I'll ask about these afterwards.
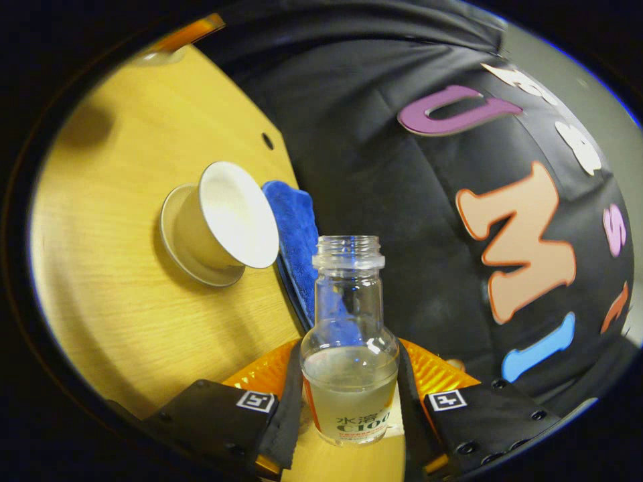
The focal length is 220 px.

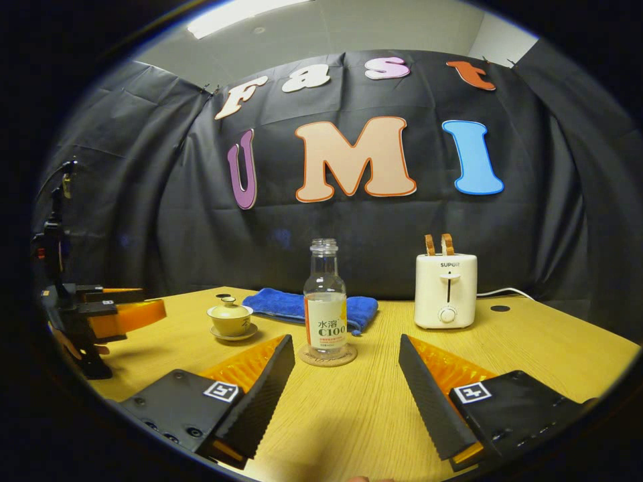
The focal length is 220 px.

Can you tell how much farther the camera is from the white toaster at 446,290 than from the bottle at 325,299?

Along the depth axis, the white toaster at 446,290 lies beyond the bottle at 325,299 by 5.5 centimeters.

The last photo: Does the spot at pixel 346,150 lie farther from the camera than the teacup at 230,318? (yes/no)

Yes

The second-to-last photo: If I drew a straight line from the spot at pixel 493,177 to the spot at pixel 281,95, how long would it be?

The Euclidean distance from the spot at pixel 493,177 to the spot at pixel 281,95 measures 70.1 centimeters.

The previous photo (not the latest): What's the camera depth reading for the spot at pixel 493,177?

The spot at pixel 493,177 sits 35.6 centimeters from the camera.

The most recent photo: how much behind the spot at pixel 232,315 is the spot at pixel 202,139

The camera's distance to the spot at pixel 202,139 is greater than its distance to the spot at pixel 232,315 by 50.7 centimeters.

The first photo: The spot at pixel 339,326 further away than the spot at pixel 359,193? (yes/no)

No

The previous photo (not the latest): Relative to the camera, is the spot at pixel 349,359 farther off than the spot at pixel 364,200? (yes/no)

No

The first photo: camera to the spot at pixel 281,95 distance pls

Relative to the camera, the spot at pixel 281,95 sits at a depth of 56.4 centimeters.

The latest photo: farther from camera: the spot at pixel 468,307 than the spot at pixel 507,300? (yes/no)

No

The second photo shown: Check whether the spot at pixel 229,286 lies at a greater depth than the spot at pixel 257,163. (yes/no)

Yes

